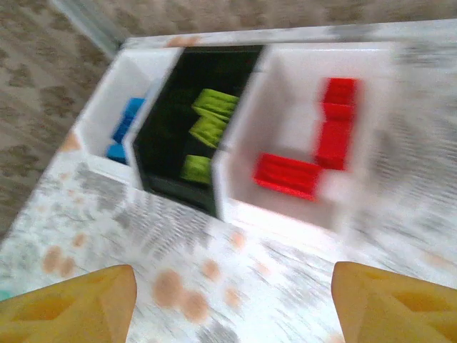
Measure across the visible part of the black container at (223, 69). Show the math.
Physical size ≈ 18.1 cm
Edges: (169, 197), (211, 46)
Size in the image = √((211 − 169)² + (197 − 46)²) = 157 px
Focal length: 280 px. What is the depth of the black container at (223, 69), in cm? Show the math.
Distance = focal length × physical size ÷ size in the image = 280 × 18.1 ÷ 157 = 32.3 cm
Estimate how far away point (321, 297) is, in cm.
24.3
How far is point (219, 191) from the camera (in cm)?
26.3
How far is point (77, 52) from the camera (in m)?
0.587
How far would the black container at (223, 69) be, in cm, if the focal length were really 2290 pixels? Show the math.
Distance = focal length × physical size ÷ size in the image = 2290 × 18.1 ÷ 157 = 264.0 cm
